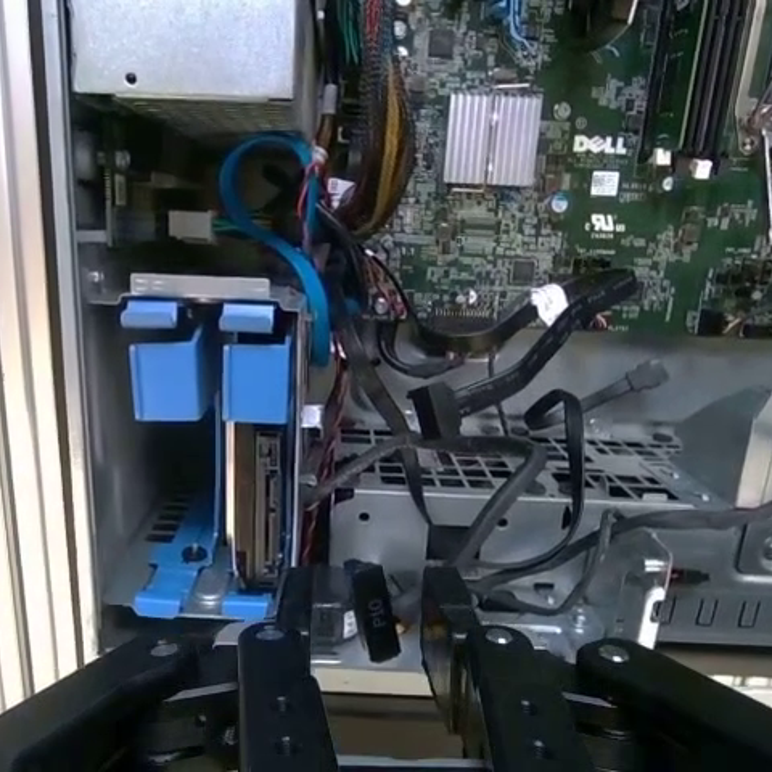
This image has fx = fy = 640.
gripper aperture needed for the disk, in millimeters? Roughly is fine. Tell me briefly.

In reality, the disk is 16 millimeters wide.

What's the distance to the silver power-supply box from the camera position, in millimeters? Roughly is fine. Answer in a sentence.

The range from the camera to the silver power-supply box is 172 millimeters.

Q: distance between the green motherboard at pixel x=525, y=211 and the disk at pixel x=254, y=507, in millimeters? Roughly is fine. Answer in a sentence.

distance from the green motherboard to the disk is roughly 204 millimeters

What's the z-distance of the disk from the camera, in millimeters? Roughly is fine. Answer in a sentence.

The estimated depth of the disk from the camera is 224 millimeters.

